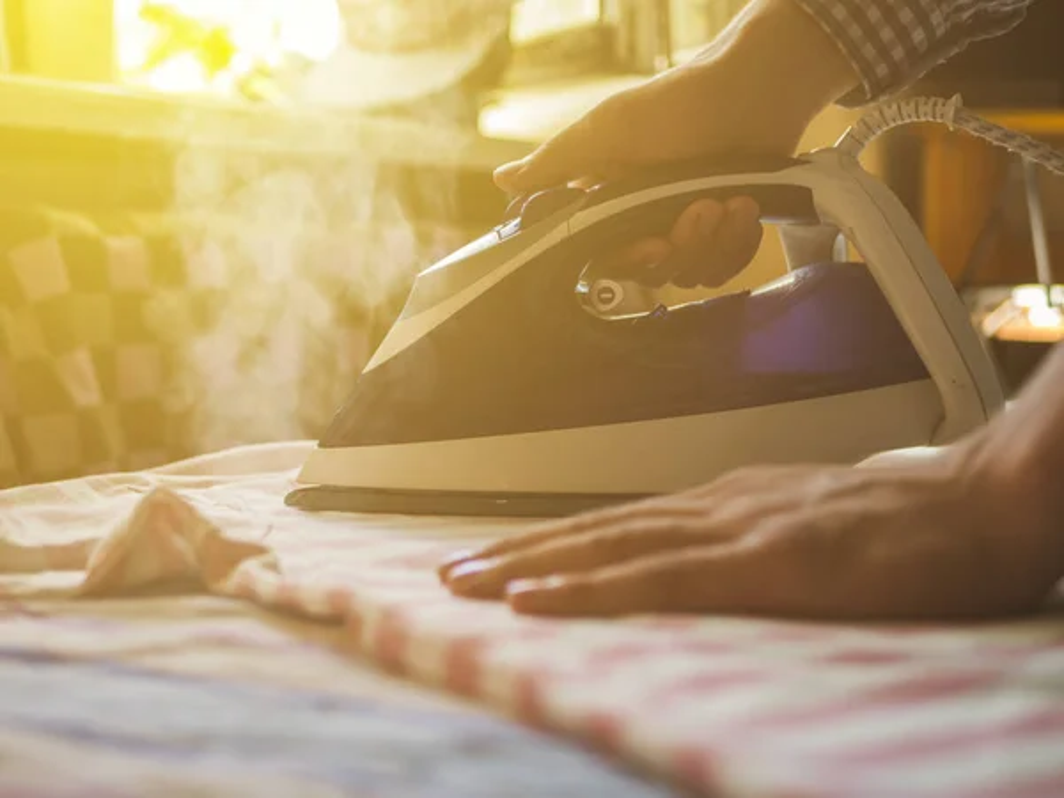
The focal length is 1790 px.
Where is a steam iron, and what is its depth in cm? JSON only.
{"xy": [655, 373], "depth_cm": 66.5}
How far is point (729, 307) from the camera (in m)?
0.69
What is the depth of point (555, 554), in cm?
49.0
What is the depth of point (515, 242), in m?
0.67
